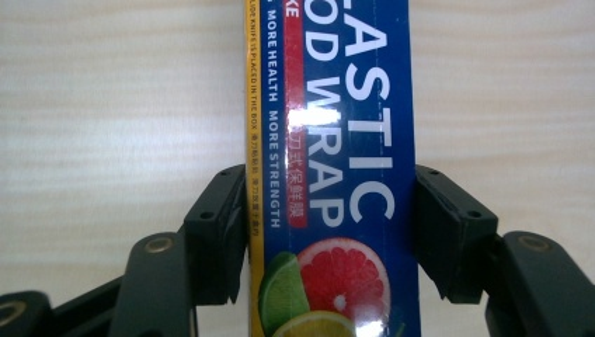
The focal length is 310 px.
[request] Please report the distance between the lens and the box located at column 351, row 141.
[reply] Approx. 8.6 cm
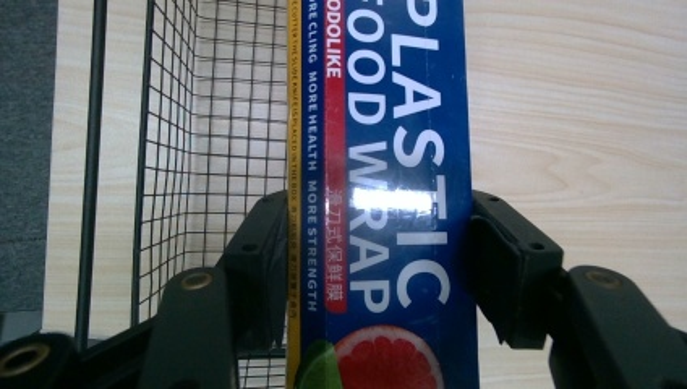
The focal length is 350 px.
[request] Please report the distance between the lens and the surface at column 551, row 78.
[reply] Approx. 27.6 cm
